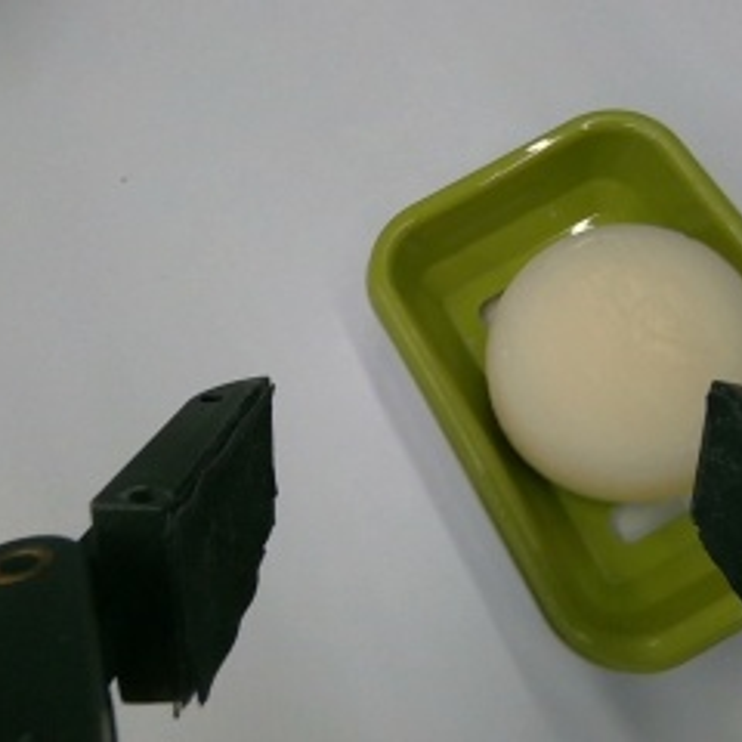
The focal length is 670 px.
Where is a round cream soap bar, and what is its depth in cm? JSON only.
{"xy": [626, 375], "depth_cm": 15.4}
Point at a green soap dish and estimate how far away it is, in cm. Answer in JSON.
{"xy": [539, 199], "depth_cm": 19.7}
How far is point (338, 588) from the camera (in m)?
0.190
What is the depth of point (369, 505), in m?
0.196
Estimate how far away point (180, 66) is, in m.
0.259
